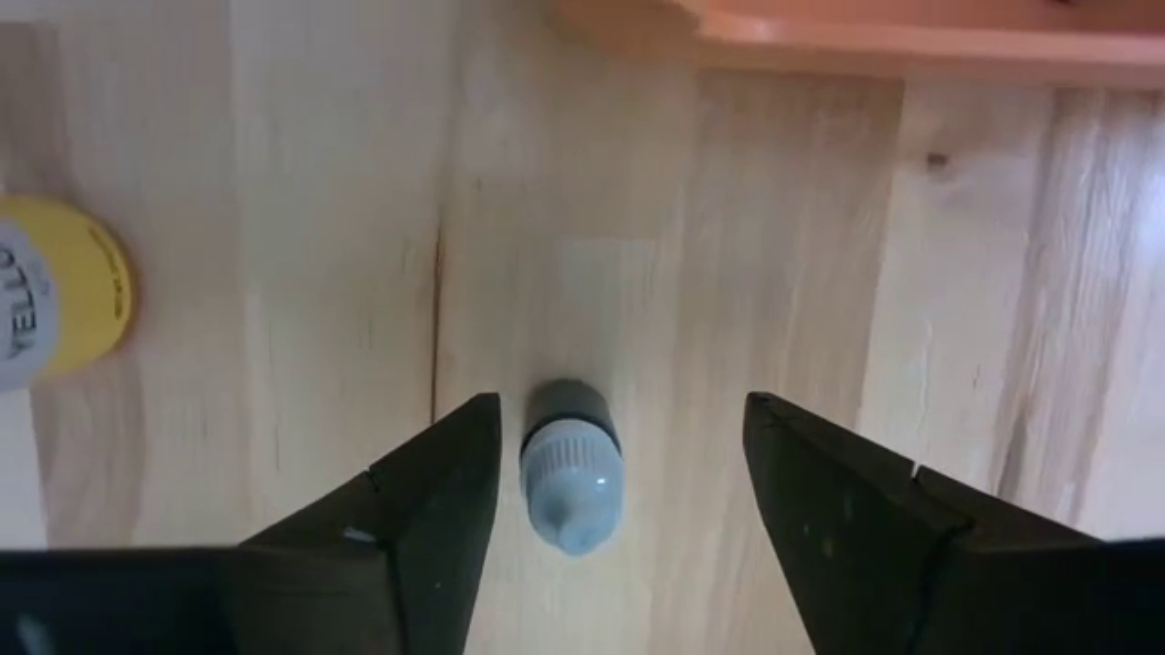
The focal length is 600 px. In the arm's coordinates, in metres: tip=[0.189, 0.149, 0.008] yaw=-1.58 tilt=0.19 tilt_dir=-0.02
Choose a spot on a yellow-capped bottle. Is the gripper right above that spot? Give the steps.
Yellow-capped bottle: pixel (53, 312)
Going straight down, the gripper lands at: (628, 393)
Error right in the picture ≈ -0.098 m
Error up in the picture ≈ 0.022 m
Picture right, in the arm's axes = (cos(yaw), sin(yaw)) = (cos(-1.58), sin(-1.58)) = (-0.009, -1.000)
Picture up, in the arm's axes = (-sin(yaw), cos(yaw)) = (1.000, -0.009)
Move = error right × picture right + error up × picture up = -0.098 × (-0.009, -1.000) + 0.022 × (1.000, -0.009) = (0.023, 0.098) m
New position = tip + move = (0.189, 0.149) + (0.023, 0.098) = (0.212, 0.247) m
Length of the move = √(0.023² + 0.098²) = 0.101 m
Lined up (within 0.02 m)? 0.101 ≥ 0.02, so no
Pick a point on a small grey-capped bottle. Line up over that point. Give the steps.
Small grey-capped bottle: pixel (568, 461)
Going straight down, the gripper lands at: (628, 393)
Error right in the picture ≈ -0.013 m
Error up in the picture ≈ -0.001 m
Picture right, in the arm's axes = (cos(yaw), sin(yaw)) = (cos(-1.58), sin(-1.58)) = (-0.009, -1.000)
Picture up, in the arm's axes = (-sin(yaw), cos(yaw)) = (1.000, -0.009)
Move = error right × picture right + error up × picture up = -0.013 × (-0.009, -1.000) + (-0.001) × (1.000, -0.009) = (-0.001, 0.013) m
New position = tip + move = (0.189, 0.149) + (-0.001, 0.013) = (0.188, 0.162) m
Length of the move = √((-0.001)² + 0.013²) = 0.013 m
Already lined up (within 0.02 m)? 0.013 < 0.02, so yes
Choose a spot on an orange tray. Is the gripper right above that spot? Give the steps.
Orange tray: pixel (874, 28)
Going straight down, the gripper lands at: (628, 393)
Error right in the picture ≈ 0.023 m
Error up in the picture ≈ 0.059 m
Picture right, in the arm's axes = (cos(yaw), sin(yaw)) = (cos(-1.58), sin(-1.58)) = (-0.009, -1.000)
Picture up, in the arm's axes = (-sin(yaw), cos(yaw)) = (1.000, -0.009)
Move = error right × picture right + error up × picture up = 0.023 × (-0.009, -1.000) + 0.059 × (1.000, -0.009) = (0.059, -0.024) m
New position = tip + move = (0.189, 0.149) + (0.059, -0.024) = (0.248, 0.125) m
Length of the move = √(0.059² + (-0.024)²) = 0.064 m
Lined up (within 0.02 m)? 0.064 ≥ 0.02, so no
